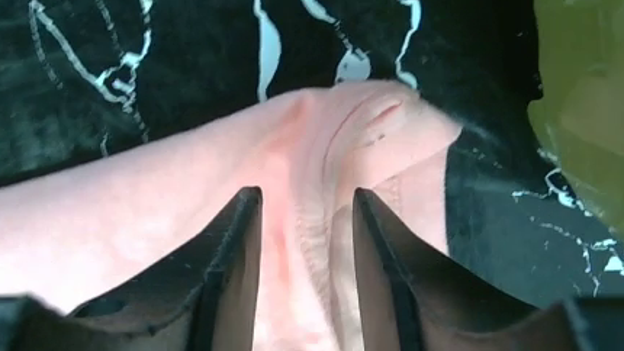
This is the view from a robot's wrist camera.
**Question:** Do you know how far the fingertips are from the pink cloth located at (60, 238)? Answer in a sentence.
**Answer:** The pink cloth lies roughly 3.0 in from the fingertips.

